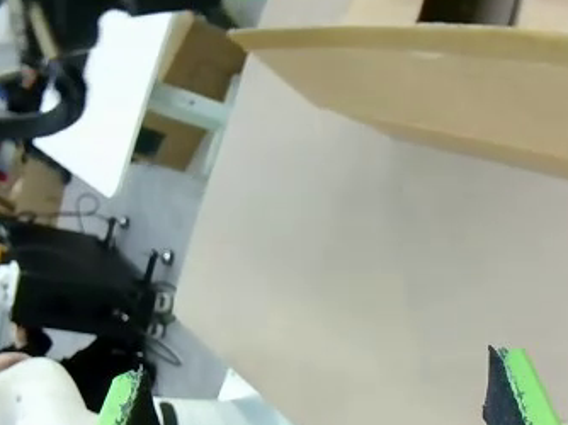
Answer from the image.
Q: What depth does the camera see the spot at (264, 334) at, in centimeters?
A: 78.5 cm.
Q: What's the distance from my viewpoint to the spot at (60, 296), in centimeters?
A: 275.2 cm.
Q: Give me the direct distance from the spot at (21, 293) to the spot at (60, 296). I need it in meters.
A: 0.189 m.
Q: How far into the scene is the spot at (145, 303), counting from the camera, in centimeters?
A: 305.0 cm.
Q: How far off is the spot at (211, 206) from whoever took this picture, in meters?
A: 0.970 m.
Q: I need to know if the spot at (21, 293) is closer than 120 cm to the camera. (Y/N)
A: N.
